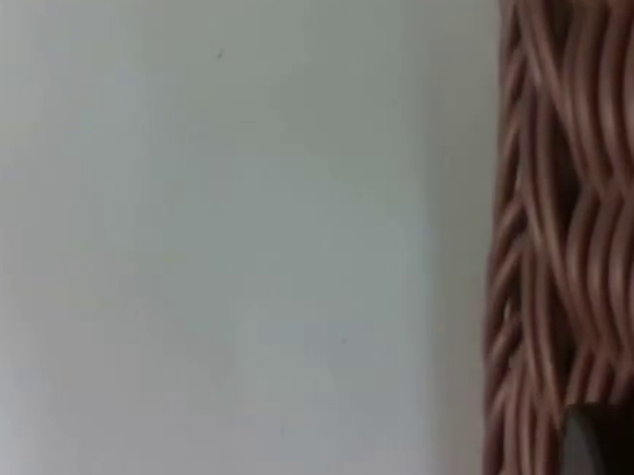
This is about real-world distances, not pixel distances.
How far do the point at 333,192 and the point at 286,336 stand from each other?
3.9 centimetres

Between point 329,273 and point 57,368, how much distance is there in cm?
7.1

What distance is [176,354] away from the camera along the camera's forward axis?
223mm

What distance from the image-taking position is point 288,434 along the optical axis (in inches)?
9.31

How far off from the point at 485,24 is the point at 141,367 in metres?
0.126

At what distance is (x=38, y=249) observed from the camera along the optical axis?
208 mm

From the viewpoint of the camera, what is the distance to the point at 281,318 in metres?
0.231

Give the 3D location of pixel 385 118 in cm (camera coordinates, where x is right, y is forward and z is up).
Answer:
(1.8, 23.3, 3.1)

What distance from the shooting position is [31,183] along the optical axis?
0.205 meters

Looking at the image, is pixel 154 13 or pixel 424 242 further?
pixel 424 242

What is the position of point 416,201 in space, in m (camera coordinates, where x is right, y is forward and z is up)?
(0.026, 0.238, 0.010)

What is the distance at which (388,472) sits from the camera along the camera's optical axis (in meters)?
0.248

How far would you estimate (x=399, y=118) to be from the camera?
0.769 ft

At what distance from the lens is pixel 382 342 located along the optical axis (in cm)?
24.1

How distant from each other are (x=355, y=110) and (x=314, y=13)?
1.04 inches

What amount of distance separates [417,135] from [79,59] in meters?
0.088

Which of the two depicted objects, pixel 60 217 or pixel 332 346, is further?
pixel 332 346

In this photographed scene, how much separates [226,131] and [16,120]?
0.048m

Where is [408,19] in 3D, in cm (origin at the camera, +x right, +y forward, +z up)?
(2.4, 23.2, 5.6)

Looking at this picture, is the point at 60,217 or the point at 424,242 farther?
the point at 424,242

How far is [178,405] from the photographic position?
22.5 centimetres
